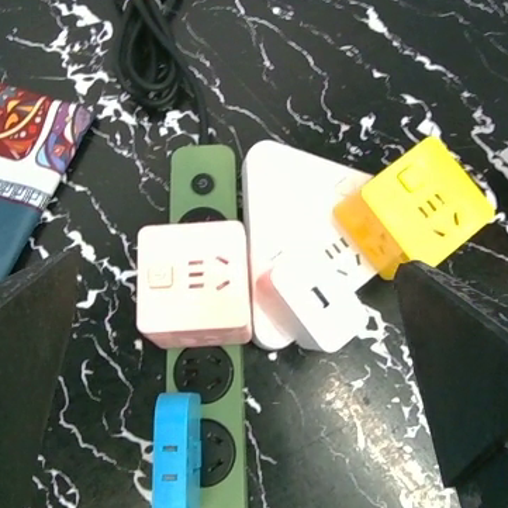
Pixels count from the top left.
Relative to the gripper's fingertips, the more distant of the green strip at column 203, row 189 and the square adapter at column 196, row 280 is the green strip.
Direction to move the gripper sideways, away from the small plug at column 175, row 463: right.
Since the cube at column 427, row 204 won't move, the small plug at column 175, row 463 must go to the right in the image to meet it.
The side of the image the wedge strip at column 287, row 189 must move toward to reach the cube at column 427, row 204 is the right.
